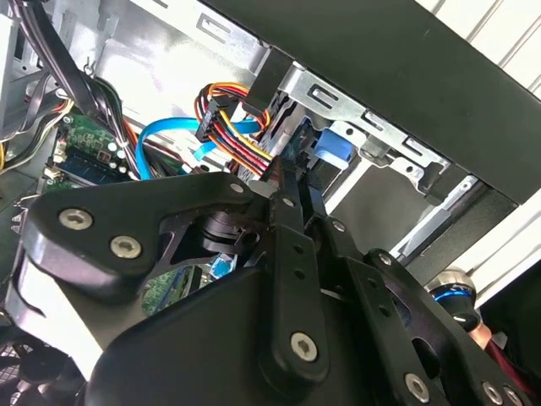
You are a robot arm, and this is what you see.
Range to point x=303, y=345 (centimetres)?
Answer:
The z-distance from the camera to point x=303, y=345 is 6 cm.
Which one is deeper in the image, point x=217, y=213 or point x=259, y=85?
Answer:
Between point x=259, y=85 and point x=217, y=213, the object deeper in the scene is point x=259, y=85.
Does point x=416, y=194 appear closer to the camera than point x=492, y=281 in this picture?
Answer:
Yes
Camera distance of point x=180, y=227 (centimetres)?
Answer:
The range from the camera to point x=180, y=227 is 9 cm.
